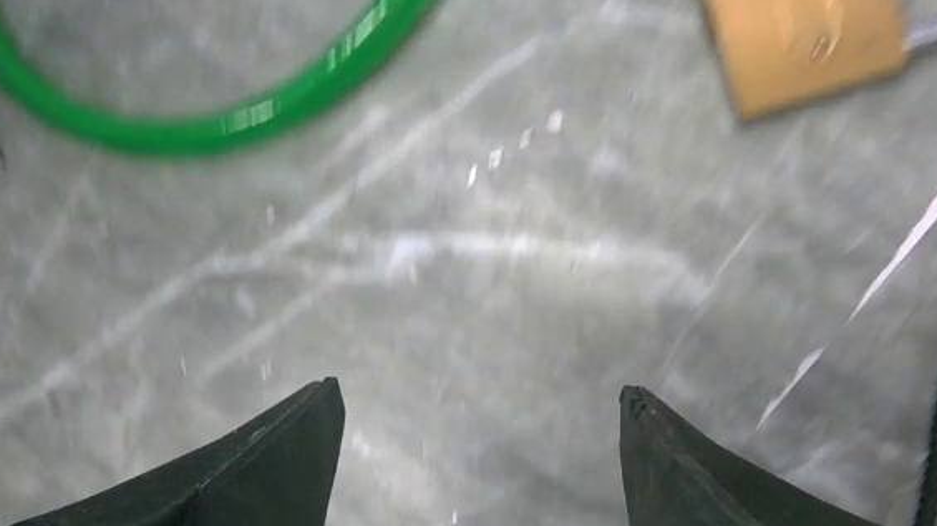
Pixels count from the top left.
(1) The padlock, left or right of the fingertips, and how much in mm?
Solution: The horizontal offset in the image from the tool tip to the padlock is 87mm to the right.
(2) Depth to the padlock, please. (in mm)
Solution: The estimated depth of the padlock from the camera is 189mm.
